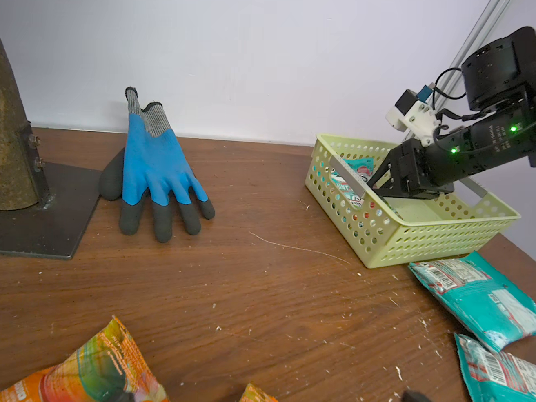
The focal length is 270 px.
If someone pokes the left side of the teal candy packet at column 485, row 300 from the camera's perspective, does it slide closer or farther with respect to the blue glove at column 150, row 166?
farther
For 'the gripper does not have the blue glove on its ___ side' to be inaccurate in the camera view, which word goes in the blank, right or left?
left
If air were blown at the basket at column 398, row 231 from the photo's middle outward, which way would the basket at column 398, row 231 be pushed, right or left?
right
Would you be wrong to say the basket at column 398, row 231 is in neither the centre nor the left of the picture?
no
